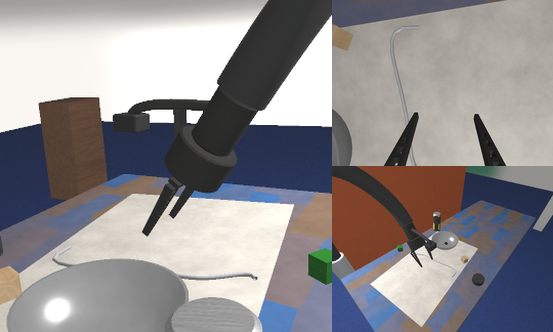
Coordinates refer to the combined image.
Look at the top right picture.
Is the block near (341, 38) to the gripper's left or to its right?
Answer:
left
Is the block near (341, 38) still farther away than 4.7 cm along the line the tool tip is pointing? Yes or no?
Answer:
yes
